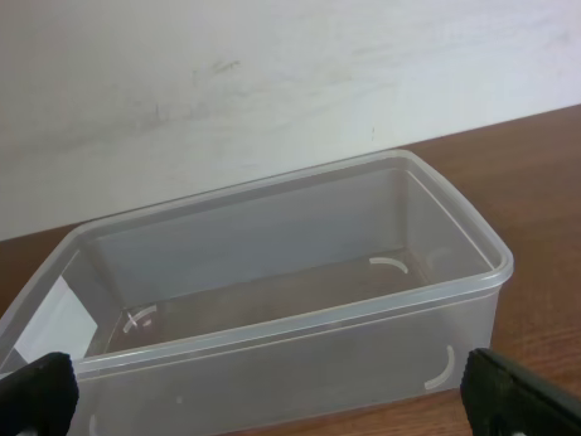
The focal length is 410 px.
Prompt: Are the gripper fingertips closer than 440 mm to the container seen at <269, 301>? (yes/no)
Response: Yes

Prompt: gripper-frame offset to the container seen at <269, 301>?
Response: Left 3 mm, down 156 mm, forward 239 mm

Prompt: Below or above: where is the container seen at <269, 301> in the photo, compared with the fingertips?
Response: Above

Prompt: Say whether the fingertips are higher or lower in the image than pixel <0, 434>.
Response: Higher

